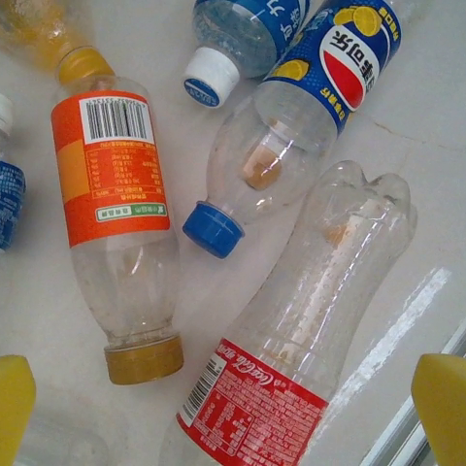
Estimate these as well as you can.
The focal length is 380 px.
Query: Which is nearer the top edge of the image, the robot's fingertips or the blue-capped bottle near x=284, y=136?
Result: the blue-capped bottle near x=284, y=136
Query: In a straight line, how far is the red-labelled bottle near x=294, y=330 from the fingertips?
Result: 9.3 cm
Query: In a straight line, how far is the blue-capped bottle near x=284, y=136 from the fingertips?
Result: 14.6 cm
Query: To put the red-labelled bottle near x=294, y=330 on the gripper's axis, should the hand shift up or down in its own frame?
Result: down
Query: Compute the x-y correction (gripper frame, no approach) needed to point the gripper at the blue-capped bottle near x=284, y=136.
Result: 3.4 cm to the right, then 2.9 cm up
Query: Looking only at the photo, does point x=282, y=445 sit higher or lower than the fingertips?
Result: lower
